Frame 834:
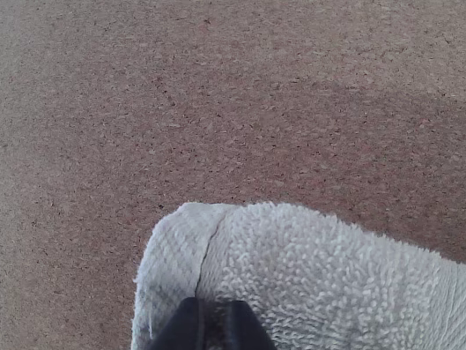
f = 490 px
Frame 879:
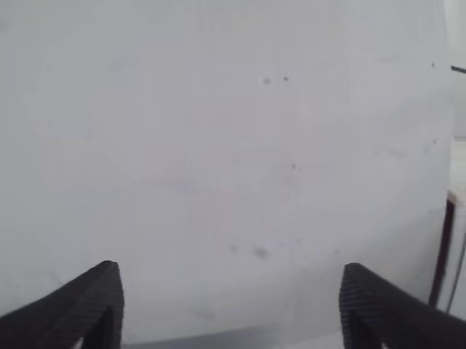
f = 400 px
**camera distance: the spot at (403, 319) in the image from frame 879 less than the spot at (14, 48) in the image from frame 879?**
yes

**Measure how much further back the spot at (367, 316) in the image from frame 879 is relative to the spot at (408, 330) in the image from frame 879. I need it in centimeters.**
By about 2.0 cm.

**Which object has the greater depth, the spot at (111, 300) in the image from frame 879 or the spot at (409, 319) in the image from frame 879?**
The spot at (111, 300) in the image from frame 879 lies farther out.

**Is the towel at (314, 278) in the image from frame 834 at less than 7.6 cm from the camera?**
no

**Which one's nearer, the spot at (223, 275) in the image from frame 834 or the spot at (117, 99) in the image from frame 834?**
It's the spot at (223, 275) in the image from frame 834.

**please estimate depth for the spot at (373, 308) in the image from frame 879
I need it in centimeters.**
Roughly 7.9 cm.

